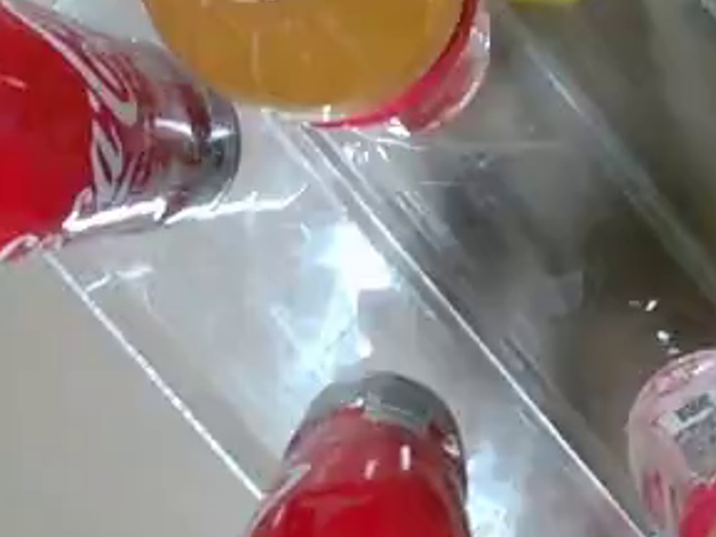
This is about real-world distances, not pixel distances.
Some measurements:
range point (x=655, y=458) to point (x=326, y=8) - 19 cm
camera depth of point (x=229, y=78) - 19 cm
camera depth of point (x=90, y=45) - 20 cm
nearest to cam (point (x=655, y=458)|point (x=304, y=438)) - point (x=304, y=438)
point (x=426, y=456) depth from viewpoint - 20 cm
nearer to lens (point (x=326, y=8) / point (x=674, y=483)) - point (x=326, y=8)
